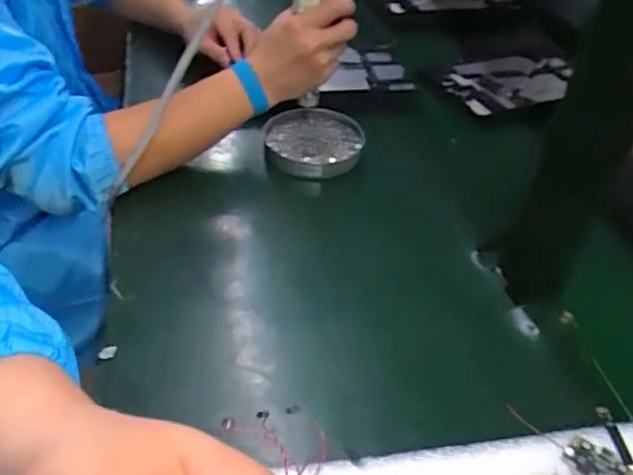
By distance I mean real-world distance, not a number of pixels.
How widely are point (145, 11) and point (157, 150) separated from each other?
1.120 feet

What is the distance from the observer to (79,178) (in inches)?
23.13

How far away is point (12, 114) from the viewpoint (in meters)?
0.56

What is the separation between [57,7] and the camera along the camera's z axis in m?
0.73

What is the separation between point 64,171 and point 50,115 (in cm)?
5.5

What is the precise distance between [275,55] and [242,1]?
0.52m

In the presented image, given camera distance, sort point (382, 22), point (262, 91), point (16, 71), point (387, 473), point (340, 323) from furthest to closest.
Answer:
point (382, 22) → point (340, 323) → point (262, 91) → point (16, 71) → point (387, 473)

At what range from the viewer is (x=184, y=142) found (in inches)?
26.45

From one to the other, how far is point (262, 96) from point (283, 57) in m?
0.05

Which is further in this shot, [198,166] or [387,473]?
[198,166]

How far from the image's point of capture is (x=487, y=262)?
620mm

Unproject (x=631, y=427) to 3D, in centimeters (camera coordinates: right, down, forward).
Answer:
(18.3, 11.0, 37.2)

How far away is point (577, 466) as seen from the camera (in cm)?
35.1

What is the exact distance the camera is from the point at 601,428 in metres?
0.37

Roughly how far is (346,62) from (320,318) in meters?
0.37

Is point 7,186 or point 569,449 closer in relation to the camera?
point 569,449

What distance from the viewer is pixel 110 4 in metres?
0.94

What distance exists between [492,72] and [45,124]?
0.65m

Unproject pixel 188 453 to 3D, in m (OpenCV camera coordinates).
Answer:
(-0.042, 0.070, 0.201)

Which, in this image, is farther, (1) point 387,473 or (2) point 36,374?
(1) point 387,473

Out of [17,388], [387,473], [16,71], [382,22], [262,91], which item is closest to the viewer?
[17,388]

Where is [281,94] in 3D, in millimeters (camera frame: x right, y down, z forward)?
(-40, -161, 691)

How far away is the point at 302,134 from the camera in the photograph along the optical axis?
74.4 cm
